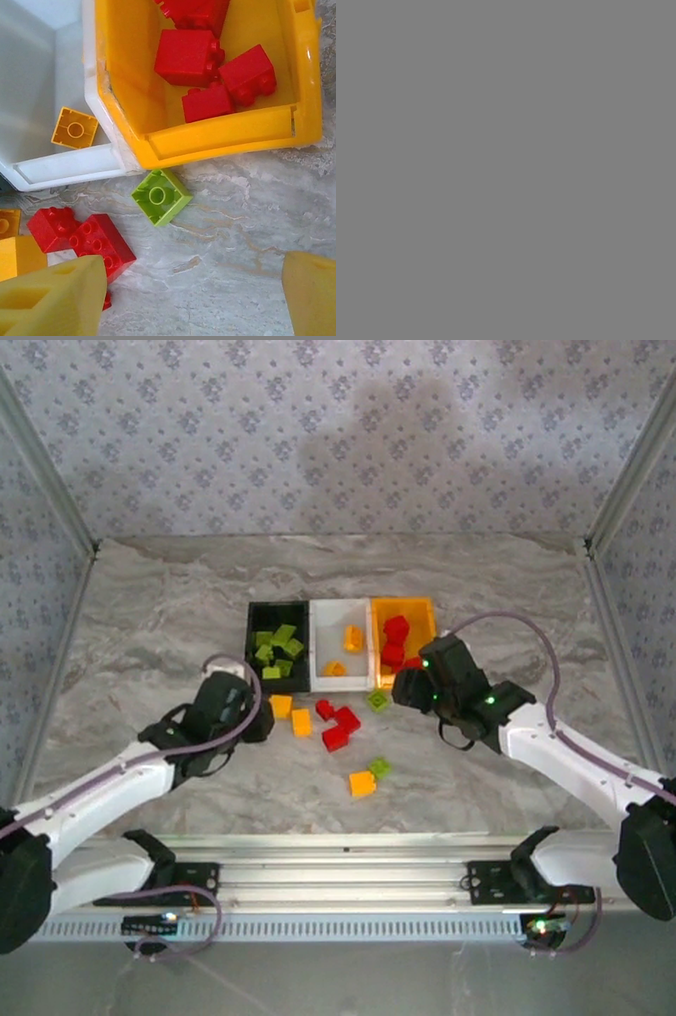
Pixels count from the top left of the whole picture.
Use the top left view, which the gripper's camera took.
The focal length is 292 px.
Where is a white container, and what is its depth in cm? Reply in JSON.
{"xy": [19, 68], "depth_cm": 25.5}
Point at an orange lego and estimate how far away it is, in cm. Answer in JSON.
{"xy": [74, 127], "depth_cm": 24.8}
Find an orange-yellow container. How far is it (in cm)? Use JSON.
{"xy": [235, 138], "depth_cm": 18.1}
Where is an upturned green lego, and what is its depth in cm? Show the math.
Pixel: (161, 194)
Edge pixels: (144, 179), (178, 213)
Size in pixels = √((178 - 144)² + (213 - 179)²) = 48 px
Real size ≈ 3.6 cm
Depth = focal length · real size / size in pixels = 292 · 3.6 / 48 = 21.9 cm
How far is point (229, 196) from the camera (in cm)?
21.4
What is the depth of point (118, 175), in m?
0.217
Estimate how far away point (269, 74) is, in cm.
18.7
